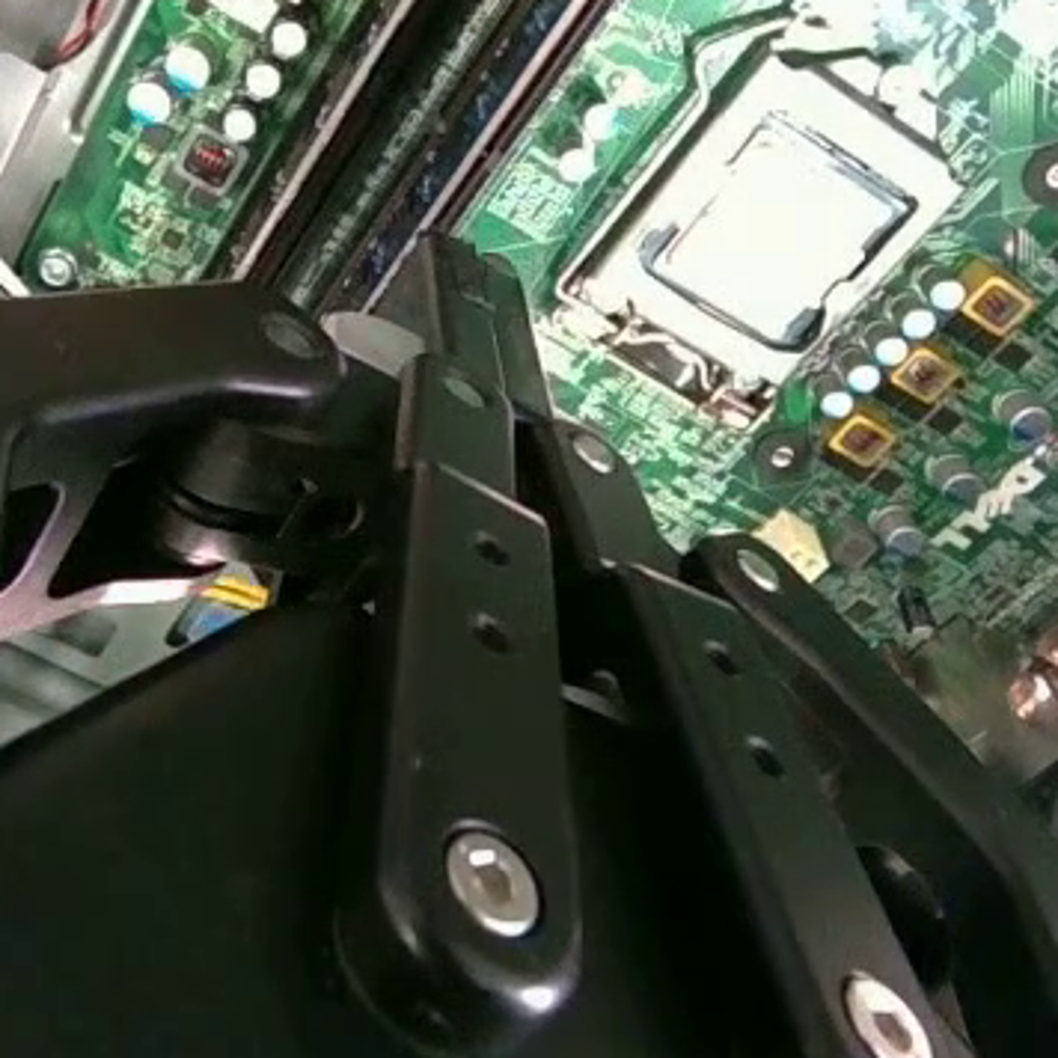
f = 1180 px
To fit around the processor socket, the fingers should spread 6.5 cm.
